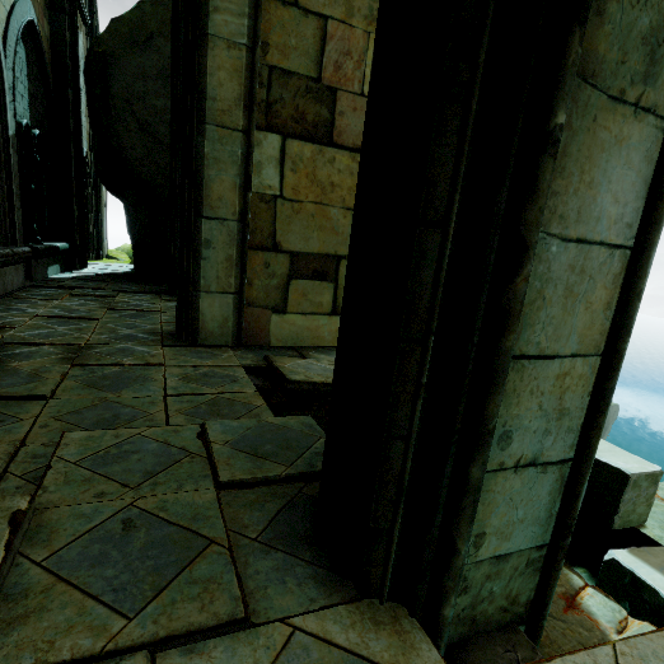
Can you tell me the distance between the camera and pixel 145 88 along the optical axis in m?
10.0

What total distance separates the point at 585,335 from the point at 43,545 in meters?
2.10

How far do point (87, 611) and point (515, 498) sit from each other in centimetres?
147

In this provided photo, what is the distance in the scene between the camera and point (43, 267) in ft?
29.7

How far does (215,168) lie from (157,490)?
3817 mm

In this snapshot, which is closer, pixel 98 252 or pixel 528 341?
pixel 528 341

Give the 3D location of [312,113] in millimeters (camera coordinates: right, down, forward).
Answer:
(-241, -2605, 5064)

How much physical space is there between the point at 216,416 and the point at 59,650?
196cm

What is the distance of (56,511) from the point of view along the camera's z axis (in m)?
1.69

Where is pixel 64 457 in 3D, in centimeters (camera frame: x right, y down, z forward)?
(-144, 68, 215)

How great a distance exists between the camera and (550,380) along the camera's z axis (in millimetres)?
1323

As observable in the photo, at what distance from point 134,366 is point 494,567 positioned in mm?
3615

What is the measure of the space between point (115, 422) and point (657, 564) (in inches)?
138

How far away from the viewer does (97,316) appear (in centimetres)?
603

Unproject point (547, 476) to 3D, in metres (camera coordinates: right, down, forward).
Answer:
(0.77, 0.52, 1.43)

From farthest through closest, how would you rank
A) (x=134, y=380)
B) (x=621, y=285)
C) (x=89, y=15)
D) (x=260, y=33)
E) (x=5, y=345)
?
(x=89, y=15) > (x=260, y=33) > (x=5, y=345) > (x=134, y=380) > (x=621, y=285)

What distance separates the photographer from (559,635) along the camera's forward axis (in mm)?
1777

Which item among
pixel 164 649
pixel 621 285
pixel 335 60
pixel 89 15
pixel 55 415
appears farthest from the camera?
pixel 89 15

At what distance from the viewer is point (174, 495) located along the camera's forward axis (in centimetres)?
190

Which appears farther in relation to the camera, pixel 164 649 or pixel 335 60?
pixel 335 60

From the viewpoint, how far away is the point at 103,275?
11118 mm

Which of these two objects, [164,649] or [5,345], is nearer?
[164,649]

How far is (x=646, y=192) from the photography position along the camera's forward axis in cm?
130
